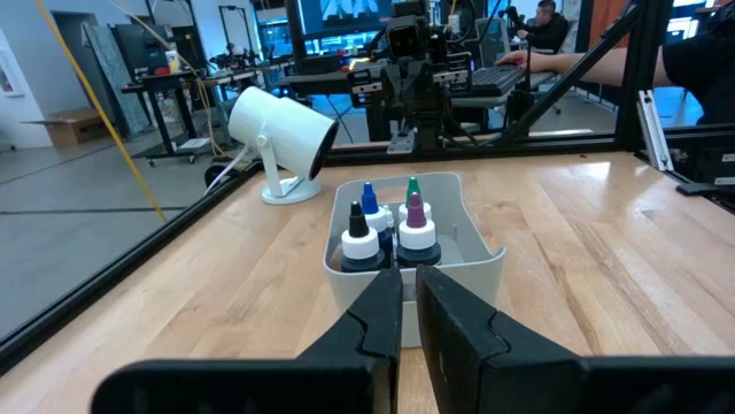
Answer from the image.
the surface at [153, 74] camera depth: 3.535m
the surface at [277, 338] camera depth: 0.339m
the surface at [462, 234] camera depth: 0.415m
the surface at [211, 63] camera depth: 3.943m
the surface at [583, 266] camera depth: 0.390m
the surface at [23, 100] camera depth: 4.571m
